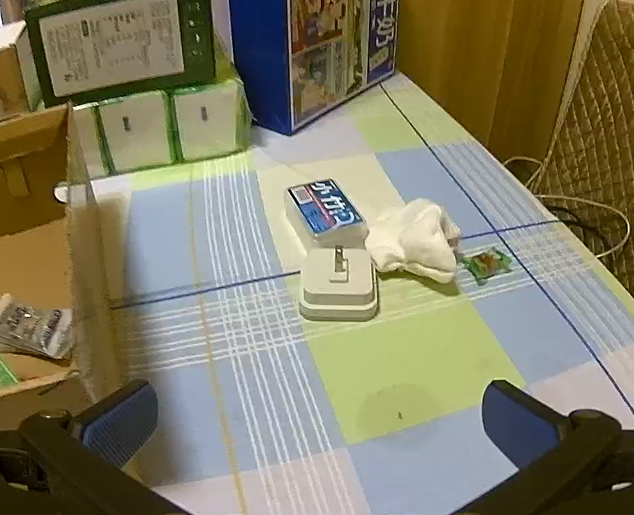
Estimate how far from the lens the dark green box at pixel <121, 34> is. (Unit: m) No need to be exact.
About 0.46 metres
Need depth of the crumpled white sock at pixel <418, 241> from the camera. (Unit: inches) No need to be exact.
About 16 inches
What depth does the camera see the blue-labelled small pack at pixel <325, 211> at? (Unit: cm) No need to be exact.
About 46 centimetres
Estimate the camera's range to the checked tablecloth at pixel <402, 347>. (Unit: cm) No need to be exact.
About 38 centimetres
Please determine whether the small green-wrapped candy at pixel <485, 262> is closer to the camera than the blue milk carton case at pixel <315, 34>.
Yes
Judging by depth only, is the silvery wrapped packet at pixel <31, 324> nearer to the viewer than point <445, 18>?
Yes
